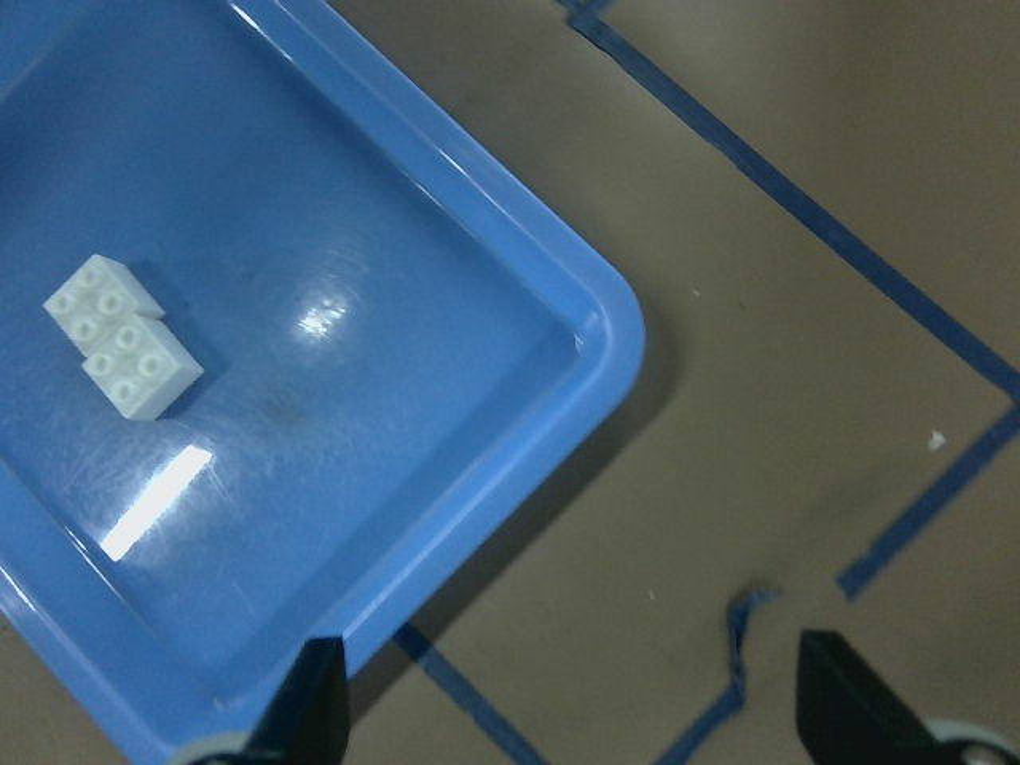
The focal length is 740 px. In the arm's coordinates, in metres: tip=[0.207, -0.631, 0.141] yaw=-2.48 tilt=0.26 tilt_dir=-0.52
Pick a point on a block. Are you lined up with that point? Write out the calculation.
Block: at (144, 367)
Where the gripper would land: (580, 569)
Error right in the image ≈ -0.177 m
Error up in the image ≈ 0.085 m
Image right, in the arm's axes = (cos(yaw), sin(yaw)) = (cos(-2.48), sin(-2.48)) = (-0.789, -0.614)
Image up, in the arm's axes = (-sin(yaw), cos(yaw)) = (0.614, -0.789)
Move = error right * image right + error up * image up = -0.177 * (-0.789, -0.614) + 0.085 * (0.614, -0.789) = (0.192, 0.042) m
Target = tip + move = (0.207, -0.631) + (0.192, 0.042) = (0.399, -0.589) m
Distance to move = sqrt(0.192^2 + 0.042^2) = 0.197 m
Lined up (within 0.02 m)? 0.197 >= 0.02, so no
